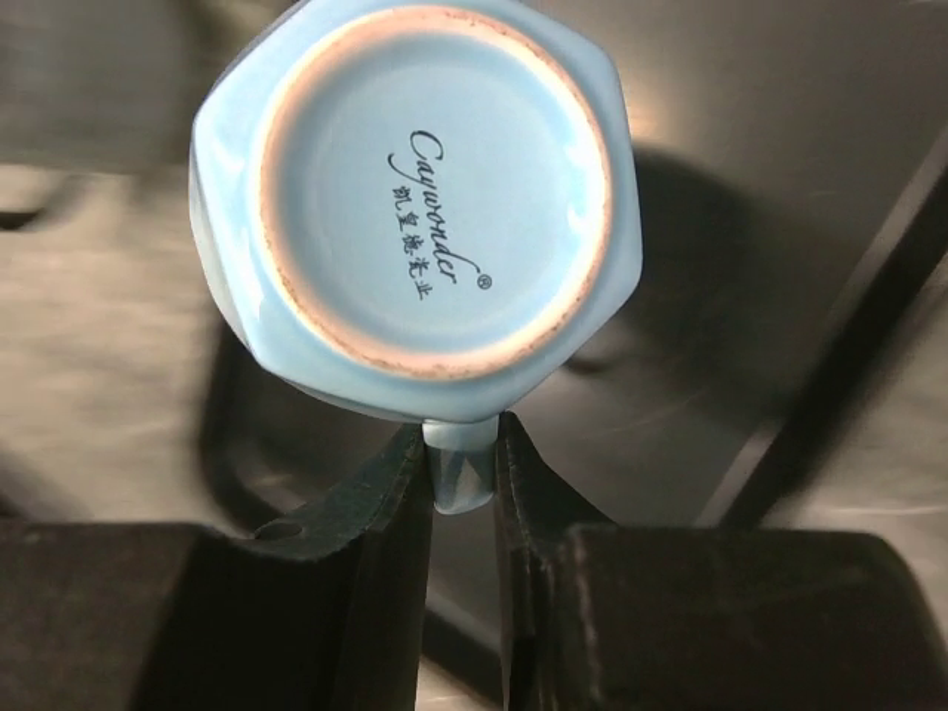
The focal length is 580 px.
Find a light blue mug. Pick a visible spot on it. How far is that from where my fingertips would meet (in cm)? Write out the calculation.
Where the fingertips would meet: pixel (464, 425), depth ~ 14.9 cm
Light blue mug: pixel (416, 203), depth ~ 8.0 cm
Forward = object depth - fingertip depth = 8.0 - 14.9 = -6.9 cm
Right of the fingertips ~ -0.4 cm
Down from the fingertips ~ -3.9 cm
Total distance = sqrt(forward**2 + right**2 + down**2) = sqrt((-6.9)**2 + (-0.4)**2 + (-3.9)**2) = 7.9 cm
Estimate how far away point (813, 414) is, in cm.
19.0
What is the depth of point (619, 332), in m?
0.215
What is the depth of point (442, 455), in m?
0.115
